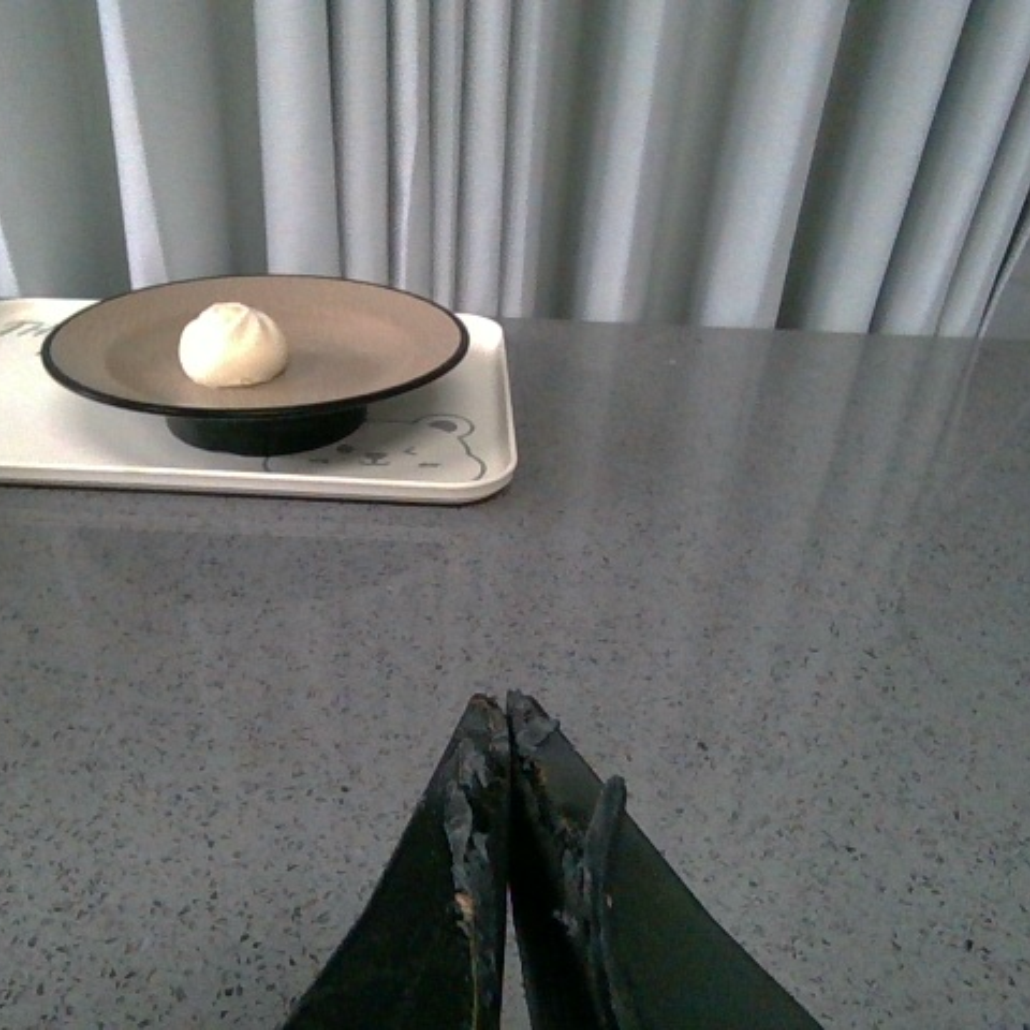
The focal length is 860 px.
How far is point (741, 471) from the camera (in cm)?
45.7
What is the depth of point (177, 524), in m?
0.39
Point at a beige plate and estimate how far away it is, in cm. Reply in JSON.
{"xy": [365, 342], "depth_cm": 52.1}
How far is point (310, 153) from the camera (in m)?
0.62
